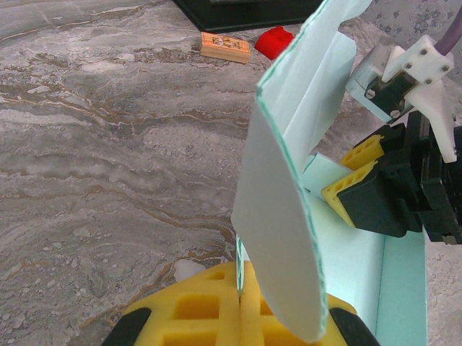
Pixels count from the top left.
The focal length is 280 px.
lateral correction for the small wooden block @ x=220, y=47:
left
pre-approach TCP alignment for the red block @ x=276, y=39:
51 mm to the right; 71 mm up
the small wooden block @ x=220, y=47 offset above or below gripper aim (wrist camera):
63 mm up
